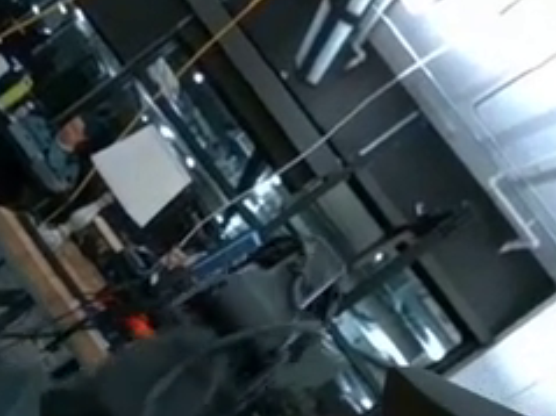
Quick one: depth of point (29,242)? 2226 millimeters, roughly.
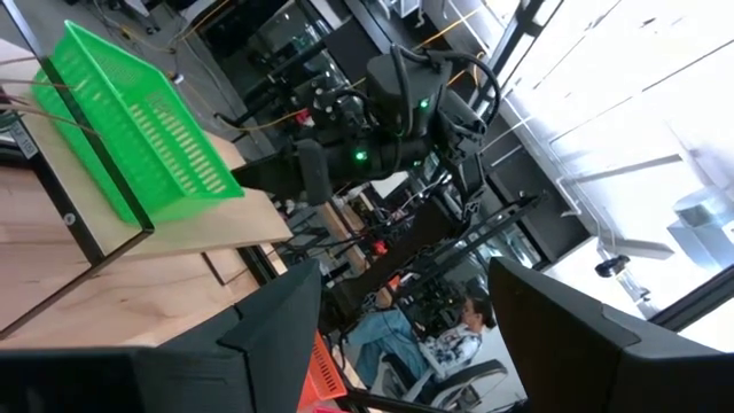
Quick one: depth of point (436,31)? 4260 millimeters, roughly.
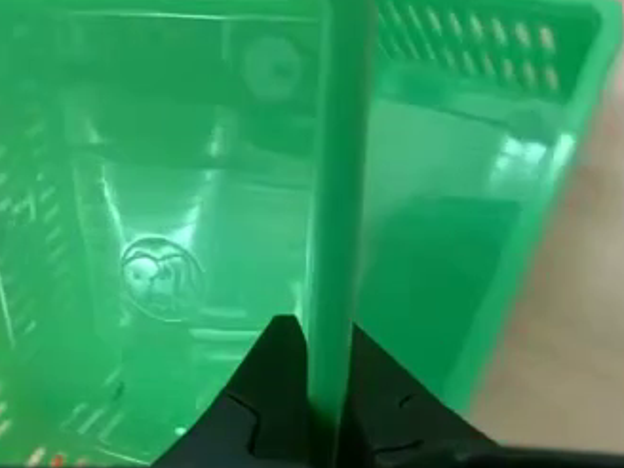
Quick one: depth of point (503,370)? 237 millimeters, roughly.
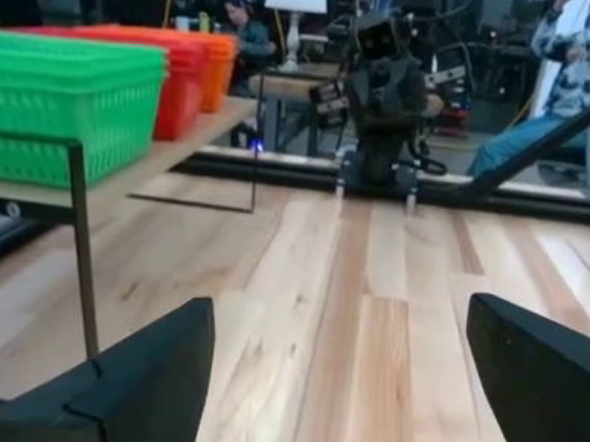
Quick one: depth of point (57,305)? 439 millimeters, roughly.
